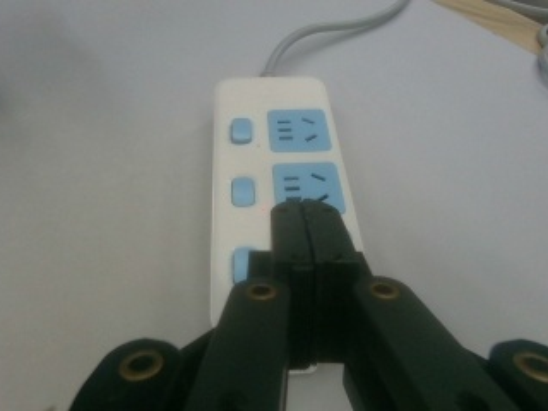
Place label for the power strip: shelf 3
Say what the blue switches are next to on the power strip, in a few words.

the blue socket panels

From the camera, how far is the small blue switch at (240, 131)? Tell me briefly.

21.0 cm or so.

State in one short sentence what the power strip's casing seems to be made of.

The casing seems to be made of plastic.

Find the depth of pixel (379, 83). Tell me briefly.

About 28.9 cm from the camera.

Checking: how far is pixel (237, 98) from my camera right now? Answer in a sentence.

The camera is 22.8 cm from pixel (237, 98).

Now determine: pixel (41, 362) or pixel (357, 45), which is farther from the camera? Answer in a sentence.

Pixel (357, 45) lies farther out.

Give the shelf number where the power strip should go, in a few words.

shelf 3

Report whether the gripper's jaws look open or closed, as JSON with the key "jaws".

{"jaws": "closed"}

